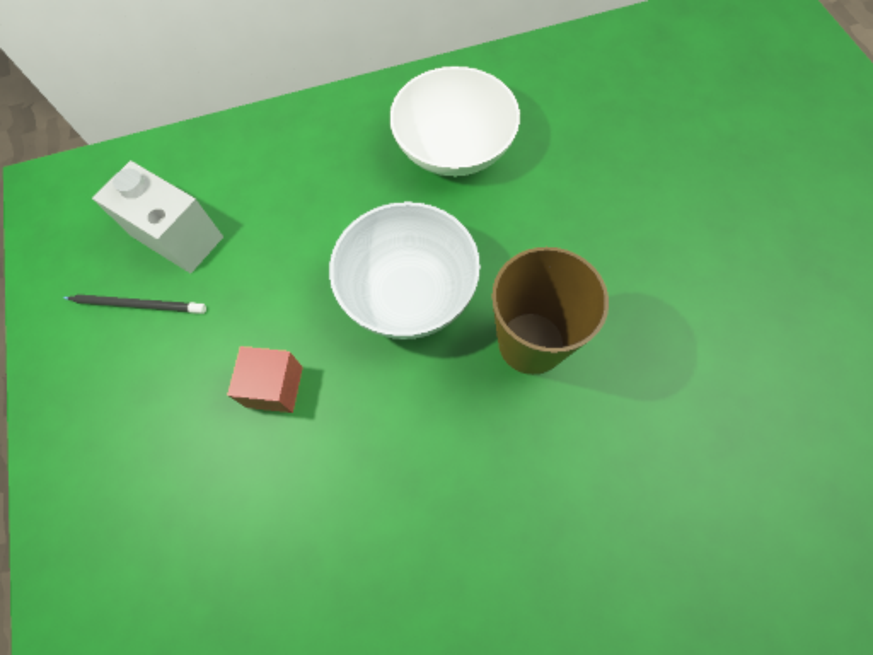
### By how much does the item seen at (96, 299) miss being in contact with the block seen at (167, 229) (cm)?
3.4

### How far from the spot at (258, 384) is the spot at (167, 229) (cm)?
17.0

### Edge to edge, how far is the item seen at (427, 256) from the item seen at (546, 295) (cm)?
2.4

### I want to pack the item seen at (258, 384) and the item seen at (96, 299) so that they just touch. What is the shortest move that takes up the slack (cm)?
7.6

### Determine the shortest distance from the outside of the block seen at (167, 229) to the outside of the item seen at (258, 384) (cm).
12.4

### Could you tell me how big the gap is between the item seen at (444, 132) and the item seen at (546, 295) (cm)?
13.9

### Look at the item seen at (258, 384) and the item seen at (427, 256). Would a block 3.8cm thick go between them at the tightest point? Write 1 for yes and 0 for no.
1

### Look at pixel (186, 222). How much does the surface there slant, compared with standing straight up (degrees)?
1

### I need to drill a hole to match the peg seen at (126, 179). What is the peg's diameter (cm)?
2.5

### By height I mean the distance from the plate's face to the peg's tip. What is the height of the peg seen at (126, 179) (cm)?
1.2

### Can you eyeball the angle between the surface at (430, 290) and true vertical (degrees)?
87

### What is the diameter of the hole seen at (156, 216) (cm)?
1.7

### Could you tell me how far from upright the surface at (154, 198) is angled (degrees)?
89

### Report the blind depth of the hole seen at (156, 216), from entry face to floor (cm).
1.4

